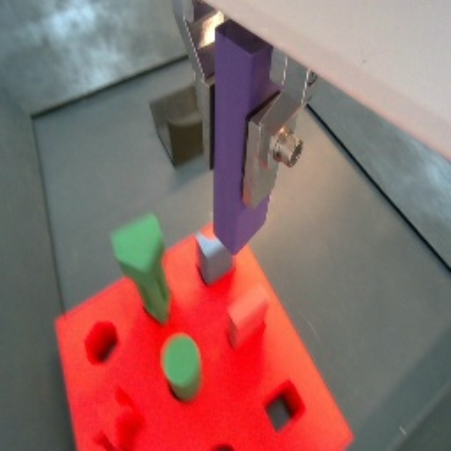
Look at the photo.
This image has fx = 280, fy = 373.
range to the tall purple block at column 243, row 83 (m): 0.108
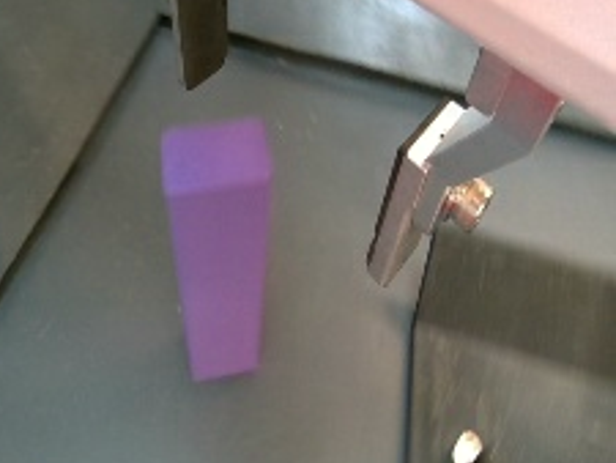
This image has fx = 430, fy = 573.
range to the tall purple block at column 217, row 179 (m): 0.129
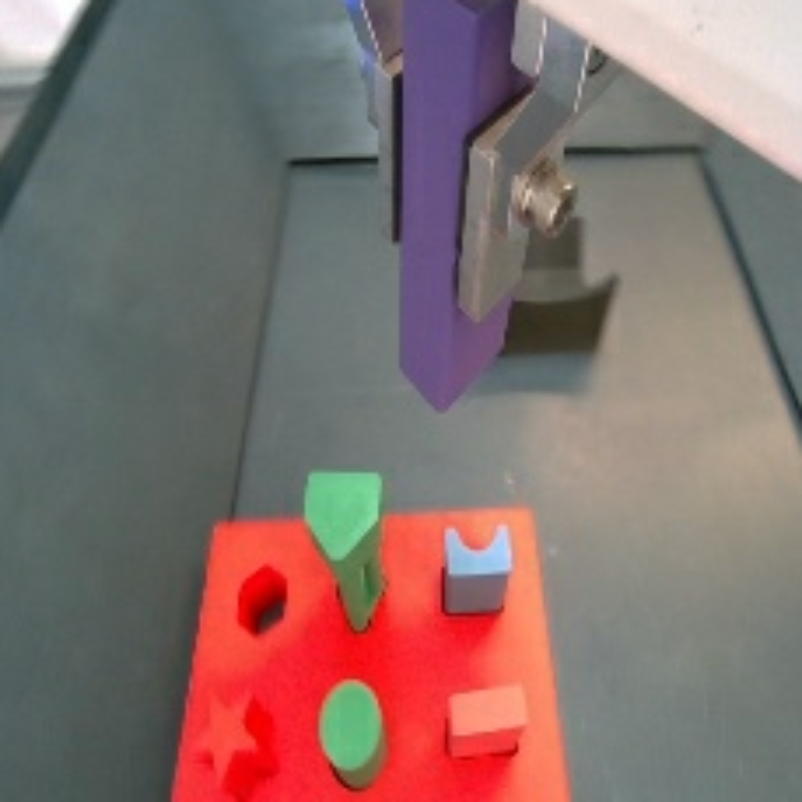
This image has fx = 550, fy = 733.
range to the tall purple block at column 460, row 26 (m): 0.107
